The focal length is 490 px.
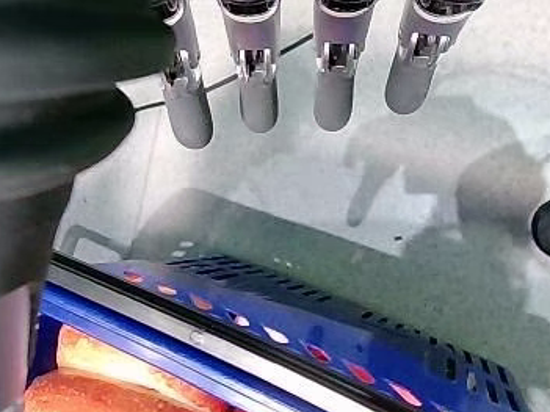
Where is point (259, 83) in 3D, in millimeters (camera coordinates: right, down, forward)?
(-6, -40, 164)

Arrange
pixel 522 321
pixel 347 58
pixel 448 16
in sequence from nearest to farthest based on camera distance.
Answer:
pixel 448 16, pixel 347 58, pixel 522 321

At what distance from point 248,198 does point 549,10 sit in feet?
1.198

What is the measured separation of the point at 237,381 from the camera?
0.199 meters

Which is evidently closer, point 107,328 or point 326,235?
point 107,328

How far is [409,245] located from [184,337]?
0.364 metres

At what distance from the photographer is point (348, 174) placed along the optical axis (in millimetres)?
549

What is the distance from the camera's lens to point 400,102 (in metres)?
0.186

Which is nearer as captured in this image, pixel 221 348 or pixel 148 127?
pixel 221 348

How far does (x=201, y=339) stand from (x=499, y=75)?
0.440 meters

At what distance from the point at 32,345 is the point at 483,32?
1.792 feet

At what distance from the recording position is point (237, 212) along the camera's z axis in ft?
1.938

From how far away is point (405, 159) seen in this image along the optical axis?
533 mm

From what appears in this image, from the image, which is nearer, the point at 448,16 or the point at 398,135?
the point at 448,16

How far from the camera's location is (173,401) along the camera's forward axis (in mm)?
306

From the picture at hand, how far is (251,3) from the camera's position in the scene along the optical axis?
0.126 m

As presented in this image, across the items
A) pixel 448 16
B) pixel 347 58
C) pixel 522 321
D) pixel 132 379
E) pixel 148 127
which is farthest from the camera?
pixel 148 127

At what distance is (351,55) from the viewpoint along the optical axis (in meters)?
0.178

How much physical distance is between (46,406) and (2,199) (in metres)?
0.287

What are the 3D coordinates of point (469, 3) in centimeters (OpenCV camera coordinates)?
(4.8, -5.1, 12.6)

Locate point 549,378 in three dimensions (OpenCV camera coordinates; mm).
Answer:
(271, 170, 476)

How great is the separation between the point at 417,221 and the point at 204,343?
0.367 meters

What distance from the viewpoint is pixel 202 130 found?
7.51 inches
